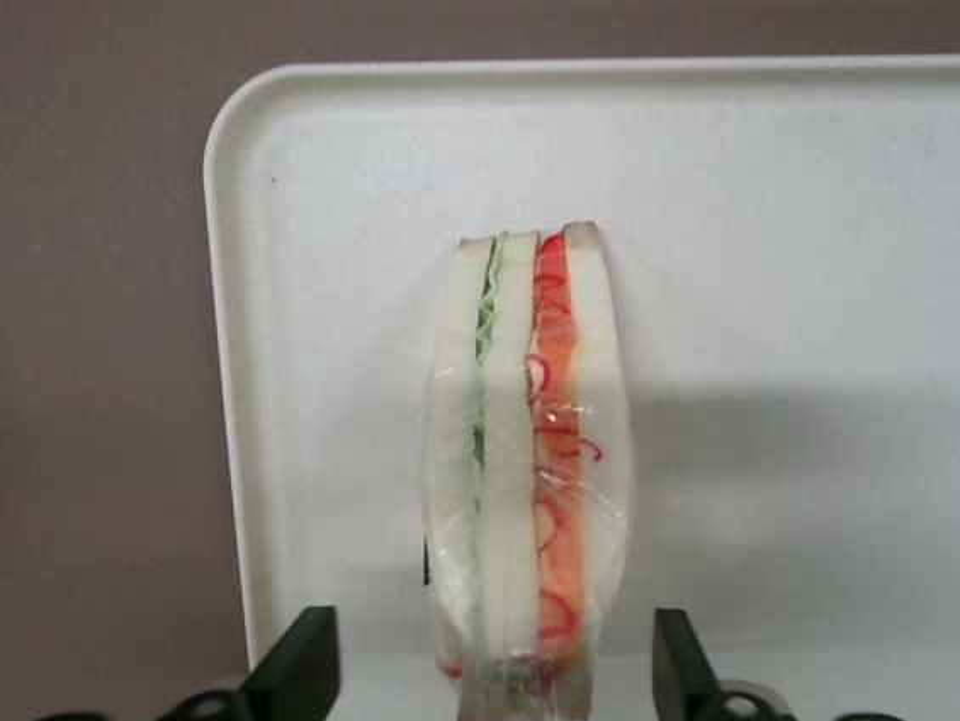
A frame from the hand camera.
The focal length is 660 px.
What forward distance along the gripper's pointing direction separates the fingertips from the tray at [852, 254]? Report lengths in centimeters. Roughly 7.0 cm ahead of the tips.
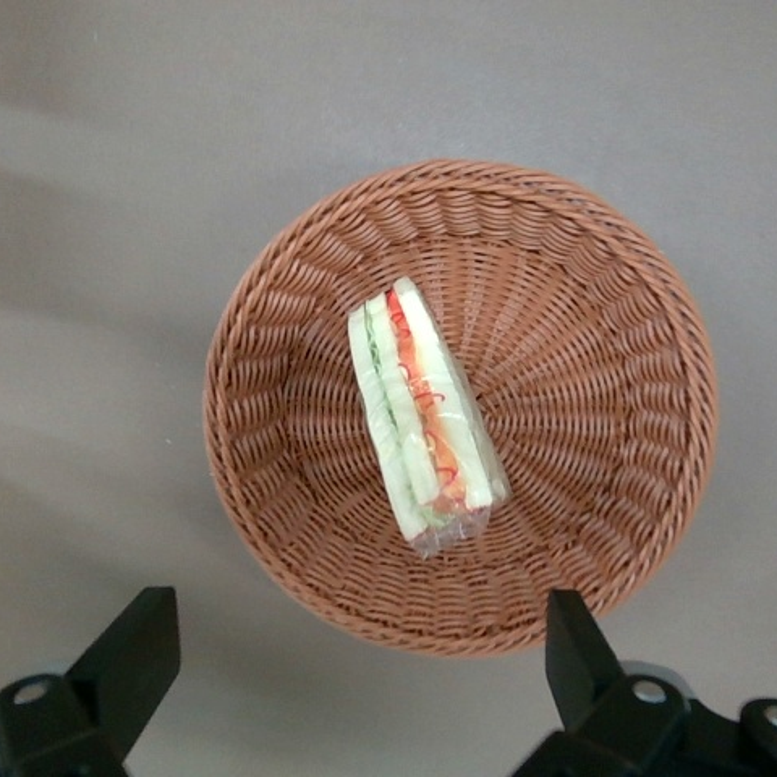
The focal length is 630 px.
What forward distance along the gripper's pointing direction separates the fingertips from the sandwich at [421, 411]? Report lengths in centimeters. Roughly 15.3 cm ahead of the tips.
